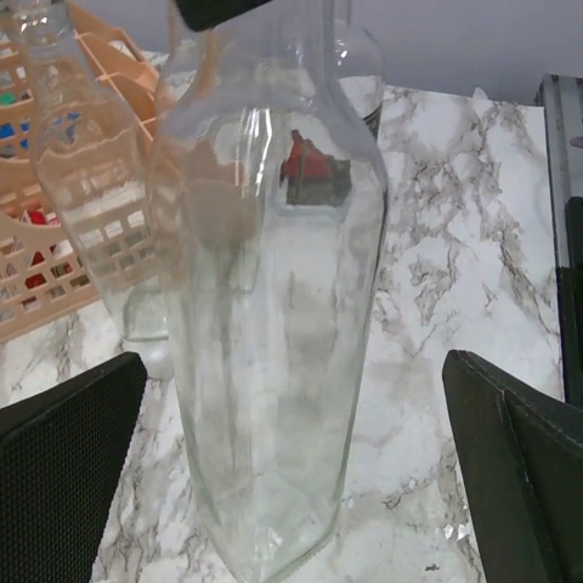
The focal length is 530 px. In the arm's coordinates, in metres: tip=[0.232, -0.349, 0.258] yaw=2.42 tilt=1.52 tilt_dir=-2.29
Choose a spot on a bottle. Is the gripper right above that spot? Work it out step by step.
Bottle: pixel (86, 151)
Going straight down, the gripper lands at: (303, 551)
Gap right in the image ≈ -0.113 m
Gap up in the image ≈ 0.154 m
Image right, in the arm's axes = (cos(yaw), sin(yaw)) = (cos(2.42), sin(2.42)) = (-0.751, 0.661)
Image up, in the arm's axes = (-sin(yaw), cos(yaw)) = (-0.661, -0.751)
Move = gap right × image right + gap up × image up = -0.113 × (-0.751, 0.661) + 0.154 × (-0.661, -0.751) = (-0.017, -0.190) m
Target = tip + move = (0.232, -0.349) + (-0.017, -0.190) = (0.215, -0.539) m
Distance to move = √((-0.017)² + (-0.190)²) = 0.191 m
Lined up (within 0.02 m)? 0.191 ≥ 0.02, so no
